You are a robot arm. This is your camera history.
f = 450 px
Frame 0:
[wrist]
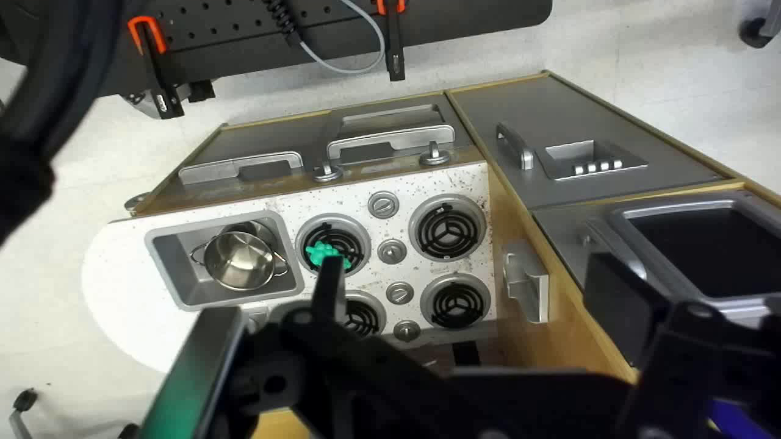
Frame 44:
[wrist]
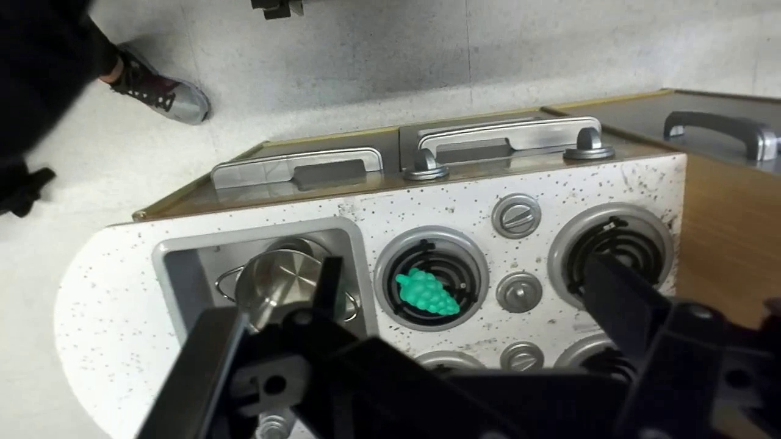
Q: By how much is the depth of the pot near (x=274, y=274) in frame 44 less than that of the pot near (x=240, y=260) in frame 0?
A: 27.3 centimeters
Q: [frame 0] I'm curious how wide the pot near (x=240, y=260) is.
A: about 12.9 centimeters
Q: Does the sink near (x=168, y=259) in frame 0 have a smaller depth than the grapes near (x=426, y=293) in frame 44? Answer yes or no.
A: no
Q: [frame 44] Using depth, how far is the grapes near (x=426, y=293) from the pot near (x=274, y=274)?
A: about 20.1 centimeters
